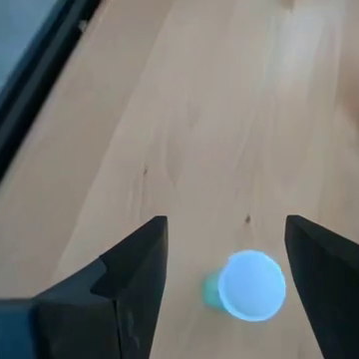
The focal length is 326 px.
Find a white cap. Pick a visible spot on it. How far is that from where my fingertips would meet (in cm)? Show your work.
Where the fingertips would meet: at (232, 234), depth ≈ 10.9 cm
White cap: at (251, 284), depth ≈ 12.7 cm
Ahead = object depth - fingertip depth = 12.7 - 10.9 = 1.8 cm
Right of the fingertips ≈ 0.9 cm
Down from the fingertips ≈ 2.3 cm
Distance = √(ahead² + right² + down²) = √(1.8² + 0.9² + 2.3²) = 3.1 cm
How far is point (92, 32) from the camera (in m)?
0.235
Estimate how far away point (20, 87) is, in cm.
20.9
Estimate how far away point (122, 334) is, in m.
0.062
